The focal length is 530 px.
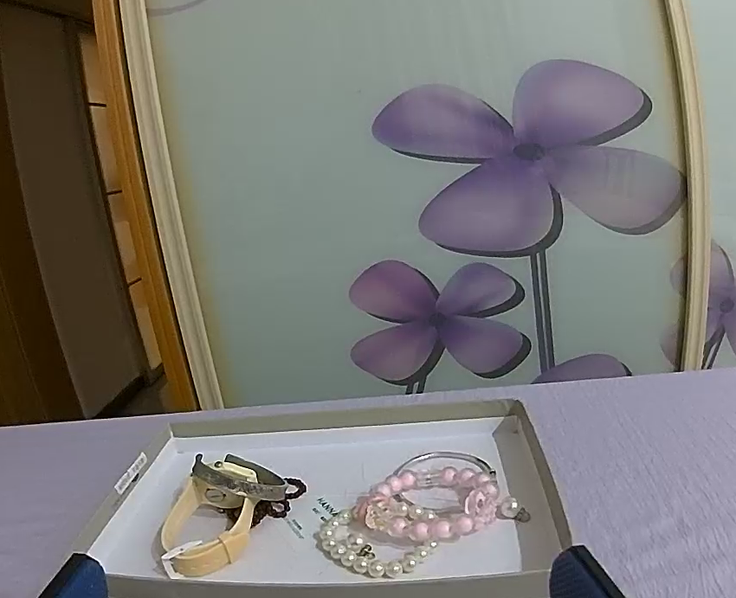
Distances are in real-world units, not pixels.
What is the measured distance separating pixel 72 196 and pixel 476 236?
80.53 inches

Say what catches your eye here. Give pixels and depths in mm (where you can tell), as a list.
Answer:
- white pearl bracelet (365,558)
- shallow grey box lid (332,594): 232 mm
- beige-strap watch (210,529)
- pink bead bracelet (431,503)
- thin silver bangle (444,459)

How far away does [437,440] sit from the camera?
1.307ft

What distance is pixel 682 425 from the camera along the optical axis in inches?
14.65

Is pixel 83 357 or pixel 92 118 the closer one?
pixel 83 357

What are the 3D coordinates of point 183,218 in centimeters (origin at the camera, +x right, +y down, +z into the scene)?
(-28.2, -13.3, 79.3)

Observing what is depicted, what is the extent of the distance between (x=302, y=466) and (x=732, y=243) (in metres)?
0.817

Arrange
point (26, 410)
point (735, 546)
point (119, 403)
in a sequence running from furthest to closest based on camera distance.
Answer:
point (119, 403) → point (26, 410) → point (735, 546)

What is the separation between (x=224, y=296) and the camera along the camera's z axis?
0.825 meters

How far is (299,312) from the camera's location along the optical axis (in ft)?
2.708

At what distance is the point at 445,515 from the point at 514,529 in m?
0.045

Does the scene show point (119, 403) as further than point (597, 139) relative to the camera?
Yes

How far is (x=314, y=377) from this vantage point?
0.854 metres

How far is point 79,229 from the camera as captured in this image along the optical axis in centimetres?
217.9

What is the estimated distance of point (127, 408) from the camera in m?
2.383

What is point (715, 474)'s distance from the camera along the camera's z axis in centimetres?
30.5

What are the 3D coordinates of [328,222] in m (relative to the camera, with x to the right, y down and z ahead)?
(-0.057, -0.113, 0.786)

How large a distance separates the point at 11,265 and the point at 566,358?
174.1cm
